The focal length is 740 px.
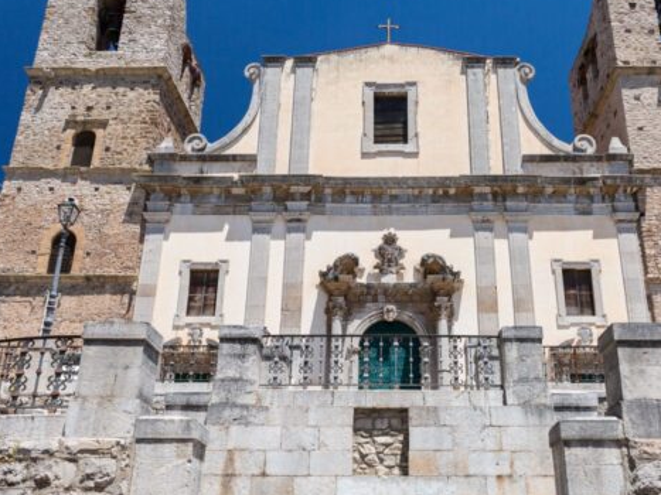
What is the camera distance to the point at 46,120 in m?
24.5

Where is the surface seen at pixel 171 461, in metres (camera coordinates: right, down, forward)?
(-1.40, 1.90, 6.68)

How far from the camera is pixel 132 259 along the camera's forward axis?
21.4 metres

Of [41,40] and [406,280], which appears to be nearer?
[406,280]

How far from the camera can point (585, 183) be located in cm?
1823

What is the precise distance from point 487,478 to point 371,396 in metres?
1.62

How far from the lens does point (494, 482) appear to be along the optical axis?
26.4 ft

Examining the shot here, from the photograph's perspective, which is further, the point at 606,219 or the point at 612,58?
the point at 612,58

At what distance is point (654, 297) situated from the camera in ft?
65.3

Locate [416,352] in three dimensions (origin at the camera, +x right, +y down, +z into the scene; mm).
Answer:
(1850, 2257, 15766)

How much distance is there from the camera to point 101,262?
21.6 metres

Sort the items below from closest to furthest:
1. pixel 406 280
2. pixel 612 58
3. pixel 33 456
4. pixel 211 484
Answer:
1. pixel 33 456
2. pixel 211 484
3. pixel 406 280
4. pixel 612 58

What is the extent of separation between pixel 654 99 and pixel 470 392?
1779cm

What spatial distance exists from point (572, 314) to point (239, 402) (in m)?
10.7

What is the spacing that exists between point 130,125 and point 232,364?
642 inches

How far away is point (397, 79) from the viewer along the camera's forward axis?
2052cm

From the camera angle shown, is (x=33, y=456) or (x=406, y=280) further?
(x=406, y=280)

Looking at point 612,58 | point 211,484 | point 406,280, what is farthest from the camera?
point 612,58

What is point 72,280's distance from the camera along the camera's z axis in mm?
21244

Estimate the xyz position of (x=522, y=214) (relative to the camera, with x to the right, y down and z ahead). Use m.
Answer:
(4.78, -0.83, 18.17)

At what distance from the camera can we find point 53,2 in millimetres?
26949

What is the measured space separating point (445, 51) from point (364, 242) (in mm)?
6358

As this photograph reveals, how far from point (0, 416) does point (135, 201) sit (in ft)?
50.8
